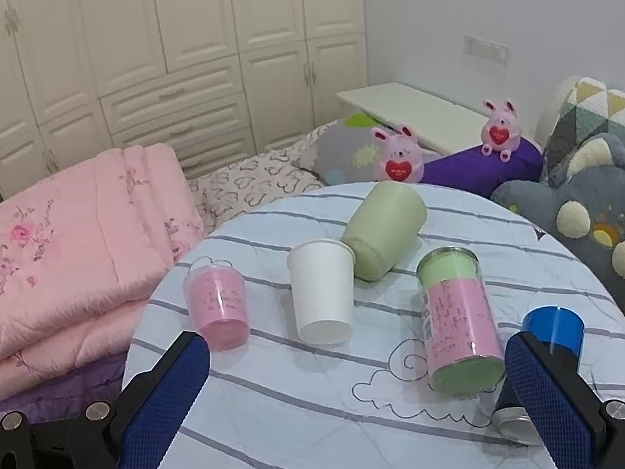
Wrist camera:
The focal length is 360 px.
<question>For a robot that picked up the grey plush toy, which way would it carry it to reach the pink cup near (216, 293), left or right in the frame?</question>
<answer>left</answer>
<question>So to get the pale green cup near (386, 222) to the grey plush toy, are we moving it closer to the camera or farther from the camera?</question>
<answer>farther</answer>
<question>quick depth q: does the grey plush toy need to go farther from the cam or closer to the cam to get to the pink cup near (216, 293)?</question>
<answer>closer</answer>
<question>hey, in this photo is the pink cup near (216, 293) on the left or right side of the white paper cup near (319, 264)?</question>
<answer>left</answer>
